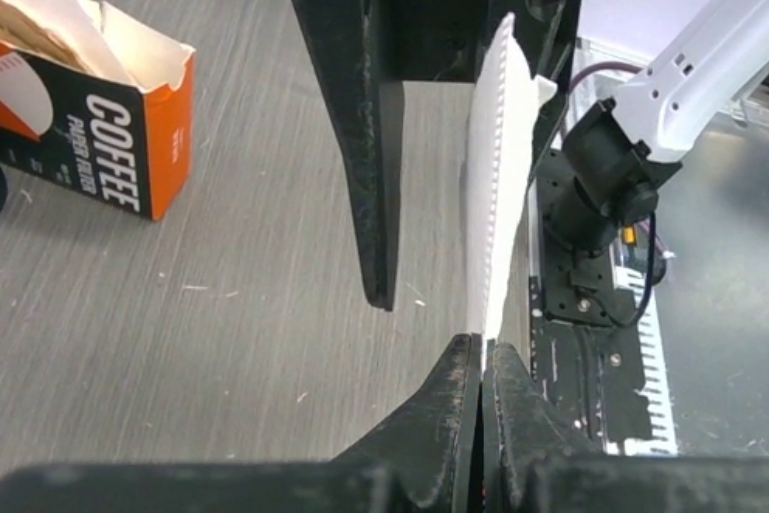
How far away from the fingertips is the orange coffee filter box @ x=73, y=82? (Unit: inches) A rough figure will do. Answer: Estimated at 15 in.
